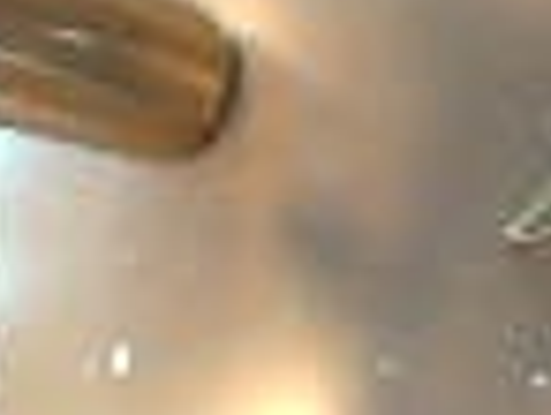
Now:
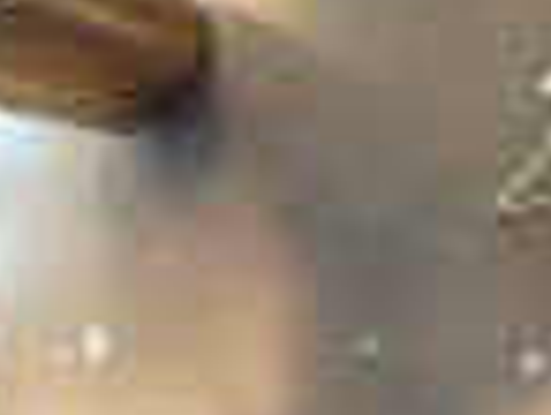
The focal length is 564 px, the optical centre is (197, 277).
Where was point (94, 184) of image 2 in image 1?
[118, 208]
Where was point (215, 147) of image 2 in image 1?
[236, 174]
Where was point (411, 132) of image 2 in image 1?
[426, 166]
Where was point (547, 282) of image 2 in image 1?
out of view
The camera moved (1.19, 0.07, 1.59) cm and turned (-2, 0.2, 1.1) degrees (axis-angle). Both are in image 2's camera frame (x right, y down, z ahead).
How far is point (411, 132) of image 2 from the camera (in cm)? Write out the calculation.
Same point in image 1: (426, 166)
Lens distortion: too large to triangulate
Depth by eye ≈ 22.4 cm
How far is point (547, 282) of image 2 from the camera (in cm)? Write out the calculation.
Same point in image 1: out of view, so can't triangulate
Depth by eye ≈ 18.8 cm
